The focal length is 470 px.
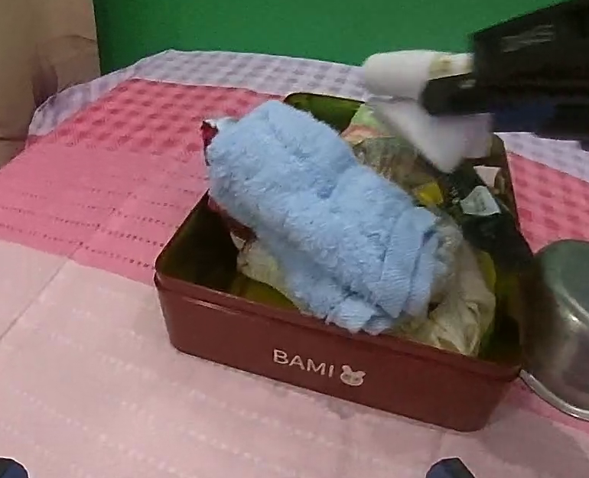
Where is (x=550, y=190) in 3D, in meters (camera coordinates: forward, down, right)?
(0.388, -0.053, 0.234)

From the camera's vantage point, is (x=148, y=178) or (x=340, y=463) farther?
(x=148, y=178)

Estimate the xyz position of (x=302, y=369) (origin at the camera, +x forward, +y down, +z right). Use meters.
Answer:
(0.207, 0.058, 0.004)

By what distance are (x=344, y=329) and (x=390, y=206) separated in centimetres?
5.3

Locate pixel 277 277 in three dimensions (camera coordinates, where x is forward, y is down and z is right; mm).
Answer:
(236, 19, -9)

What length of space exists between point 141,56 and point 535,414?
685 mm

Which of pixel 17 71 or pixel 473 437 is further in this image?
pixel 17 71

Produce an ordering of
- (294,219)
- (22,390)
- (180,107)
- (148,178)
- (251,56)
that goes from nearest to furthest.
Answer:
(294,219), (22,390), (148,178), (180,107), (251,56)

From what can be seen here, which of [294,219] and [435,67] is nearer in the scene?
[294,219]

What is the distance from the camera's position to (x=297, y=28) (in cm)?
57.4

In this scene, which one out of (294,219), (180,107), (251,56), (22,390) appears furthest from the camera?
(251,56)

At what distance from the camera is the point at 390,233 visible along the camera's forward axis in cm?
18.1

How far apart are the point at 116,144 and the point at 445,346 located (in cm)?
33.3

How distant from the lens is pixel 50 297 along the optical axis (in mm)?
255

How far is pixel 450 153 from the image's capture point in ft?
0.72

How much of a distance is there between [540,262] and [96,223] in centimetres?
28.7

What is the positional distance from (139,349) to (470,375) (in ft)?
0.53

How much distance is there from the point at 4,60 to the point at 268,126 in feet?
1.52

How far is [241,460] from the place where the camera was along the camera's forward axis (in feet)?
0.61

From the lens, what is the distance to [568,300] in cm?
22.0

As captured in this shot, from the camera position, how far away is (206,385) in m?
0.21

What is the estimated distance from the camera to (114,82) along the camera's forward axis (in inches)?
22.60

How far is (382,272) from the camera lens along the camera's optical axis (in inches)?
6.78
